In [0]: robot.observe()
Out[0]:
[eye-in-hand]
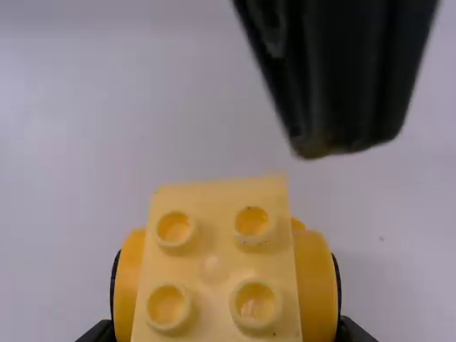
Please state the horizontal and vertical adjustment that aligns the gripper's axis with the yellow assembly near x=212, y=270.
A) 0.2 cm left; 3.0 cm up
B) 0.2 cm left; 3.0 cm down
A
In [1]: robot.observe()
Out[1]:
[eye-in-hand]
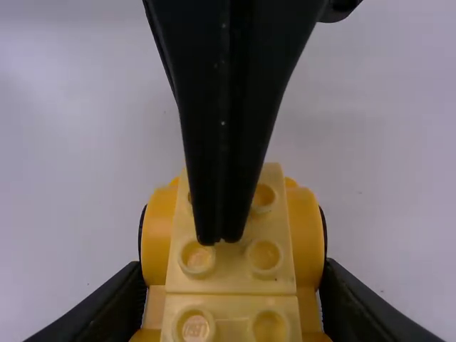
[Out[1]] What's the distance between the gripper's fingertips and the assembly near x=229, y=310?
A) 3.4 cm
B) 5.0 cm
A
